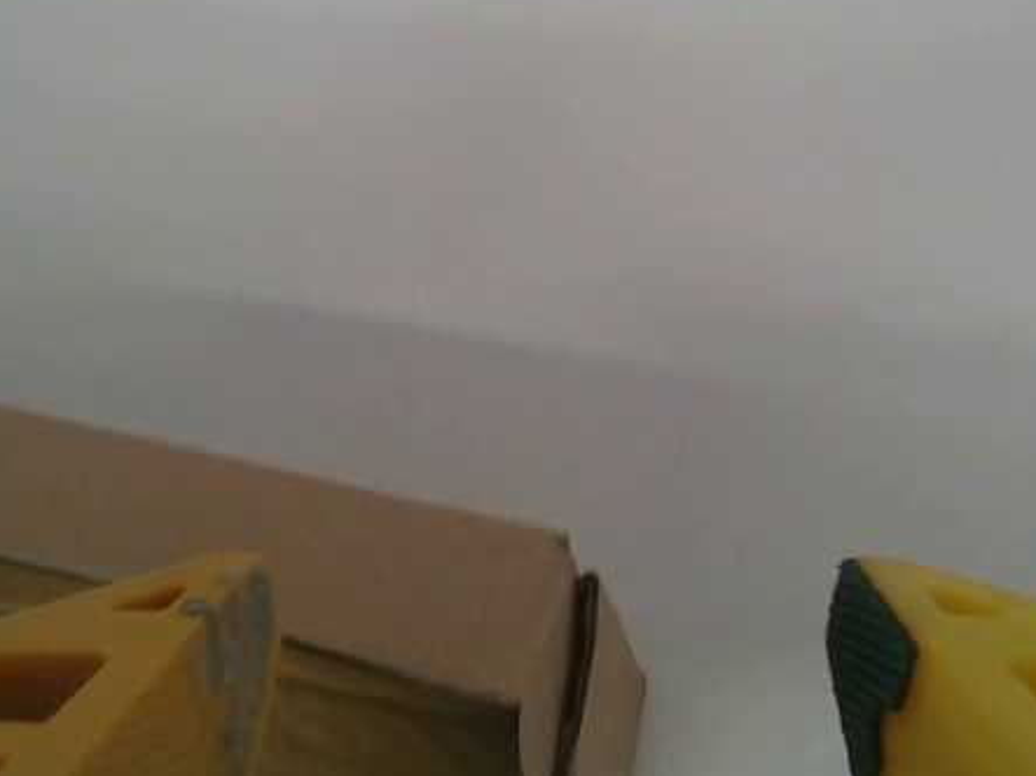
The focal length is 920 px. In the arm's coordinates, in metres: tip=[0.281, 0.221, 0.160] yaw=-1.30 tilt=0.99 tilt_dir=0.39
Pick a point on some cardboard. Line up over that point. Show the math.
Cardboard: pixel (461, 686)
Spot straight below the gripper: (662, 714)
Gap right in the picture ≈ -0.019 m
Gap up in the picture ≈ -0.003 m
Picture right, in the arm's axes = (cos(yaw), sin(yaw)) = (cos(-1.30), sin(-1.30)) = (0.267, -0.964)
Picture up, in the arm's axes = (-sin(yaw), cos(yaw)) = (0.964, 0.267)
Move = gap right × picture right + gap up × picture up = -0.019 × (0.267, -0.964) + (-0.003) × (0.964, 0.267) = (-0.008, 0.018) m
Target = tip + move = (0.281, 0.221) + (-0.008, 0.018) = (0.273, 0.239) m
Length of the move = √((-0.008)² + 0.018²) = 0.01970 m
Lined up already (within 0.02 m)? 0.01970 < 0.02, so yes
